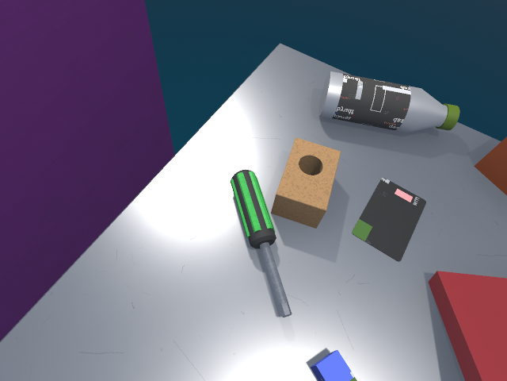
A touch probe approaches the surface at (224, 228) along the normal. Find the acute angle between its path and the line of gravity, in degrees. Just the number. 0
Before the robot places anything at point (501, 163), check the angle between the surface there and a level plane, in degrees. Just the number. 90
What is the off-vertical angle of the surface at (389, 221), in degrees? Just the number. 90
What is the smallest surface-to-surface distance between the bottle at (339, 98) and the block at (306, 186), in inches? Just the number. 2.5
